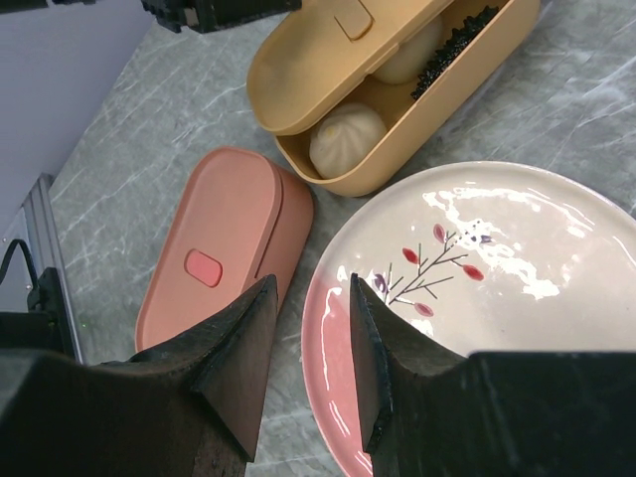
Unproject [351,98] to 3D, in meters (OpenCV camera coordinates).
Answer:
(0.020, -0.107, 0.303)

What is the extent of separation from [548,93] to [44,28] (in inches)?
23.92

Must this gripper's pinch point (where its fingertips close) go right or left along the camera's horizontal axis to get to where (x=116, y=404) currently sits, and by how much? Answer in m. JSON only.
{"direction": "left", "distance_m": 0.020}

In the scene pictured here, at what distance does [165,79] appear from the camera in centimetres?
48.6

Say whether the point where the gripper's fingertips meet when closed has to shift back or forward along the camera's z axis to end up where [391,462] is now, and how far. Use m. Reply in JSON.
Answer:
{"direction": "back", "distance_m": 0.079}

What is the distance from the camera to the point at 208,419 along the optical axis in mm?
70

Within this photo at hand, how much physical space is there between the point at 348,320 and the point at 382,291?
0.102 ft

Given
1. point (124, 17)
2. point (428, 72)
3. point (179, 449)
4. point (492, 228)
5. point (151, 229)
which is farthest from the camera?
point (124, 17)

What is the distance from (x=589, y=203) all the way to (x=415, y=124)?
102 mm

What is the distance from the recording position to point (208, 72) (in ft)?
1.43

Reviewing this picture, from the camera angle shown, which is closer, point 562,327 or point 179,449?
point 179,449

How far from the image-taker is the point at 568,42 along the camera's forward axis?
8.98 inches

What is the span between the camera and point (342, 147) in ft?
0.85

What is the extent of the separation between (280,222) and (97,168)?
1.323 feet

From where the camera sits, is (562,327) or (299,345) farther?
(299,345)

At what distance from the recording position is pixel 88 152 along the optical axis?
1.863ft

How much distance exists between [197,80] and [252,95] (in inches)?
7.29

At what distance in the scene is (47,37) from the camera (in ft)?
1.70

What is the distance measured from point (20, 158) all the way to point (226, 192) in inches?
20.63

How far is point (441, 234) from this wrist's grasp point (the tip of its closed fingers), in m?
0.12

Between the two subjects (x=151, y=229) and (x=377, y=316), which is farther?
(x=151, y=229)

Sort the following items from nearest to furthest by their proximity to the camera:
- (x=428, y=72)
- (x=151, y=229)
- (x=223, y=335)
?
(x=223, y=335)
(x=428, y=72)
(x=151, y=229)

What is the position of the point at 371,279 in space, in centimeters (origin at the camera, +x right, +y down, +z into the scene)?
(3.0, 2.9, 26.0)

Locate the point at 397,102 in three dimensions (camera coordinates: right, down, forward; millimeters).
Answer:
(51, -96, 280)

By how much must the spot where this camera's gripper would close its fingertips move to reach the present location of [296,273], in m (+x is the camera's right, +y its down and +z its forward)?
(-0.017, 0.011, 0.156)

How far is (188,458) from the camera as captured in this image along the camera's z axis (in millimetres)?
67

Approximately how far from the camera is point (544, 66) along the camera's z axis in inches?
9.20
